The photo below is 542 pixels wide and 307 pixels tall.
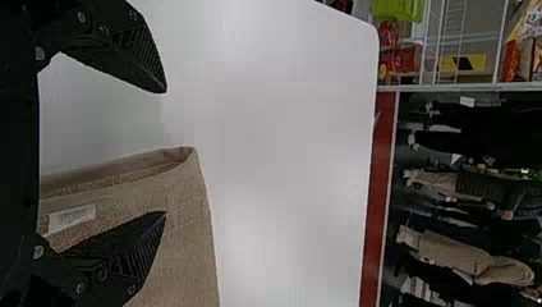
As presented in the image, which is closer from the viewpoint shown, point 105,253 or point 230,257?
point 105,253

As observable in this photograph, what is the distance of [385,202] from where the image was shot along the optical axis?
10.469ft

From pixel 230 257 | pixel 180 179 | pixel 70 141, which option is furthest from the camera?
pixel 230 257

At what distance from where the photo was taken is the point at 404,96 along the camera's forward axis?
3107 mm

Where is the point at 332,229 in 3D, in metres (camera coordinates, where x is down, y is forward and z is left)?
(0.142, 0.506, -0.113)

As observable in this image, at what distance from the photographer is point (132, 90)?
0.721 ft

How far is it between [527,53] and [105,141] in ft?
4.78

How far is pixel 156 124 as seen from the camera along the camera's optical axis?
0.24 m

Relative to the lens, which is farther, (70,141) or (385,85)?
(385,85)

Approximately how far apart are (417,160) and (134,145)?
166.19 inches

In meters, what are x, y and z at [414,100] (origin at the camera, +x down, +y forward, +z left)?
(-0.642, 3.397, -1.772)

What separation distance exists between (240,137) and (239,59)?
3.30 inches

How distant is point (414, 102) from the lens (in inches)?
134.18

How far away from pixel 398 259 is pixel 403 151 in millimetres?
1598

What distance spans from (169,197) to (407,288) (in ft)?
17.17

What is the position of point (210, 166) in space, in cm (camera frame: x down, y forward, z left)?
(1.5, 28.6, 6.3)

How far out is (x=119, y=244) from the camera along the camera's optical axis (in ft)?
0.45

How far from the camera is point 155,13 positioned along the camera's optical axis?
224 mm

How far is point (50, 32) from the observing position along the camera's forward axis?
9.6 centimetres

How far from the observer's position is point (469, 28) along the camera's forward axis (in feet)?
5.66

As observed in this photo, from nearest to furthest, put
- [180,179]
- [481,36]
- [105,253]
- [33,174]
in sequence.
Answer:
1. [33,174]
2. [105,253]
3. [180,179]
4. [481,36]

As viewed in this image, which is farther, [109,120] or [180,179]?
[180,179]

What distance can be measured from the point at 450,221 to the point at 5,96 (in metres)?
4.78
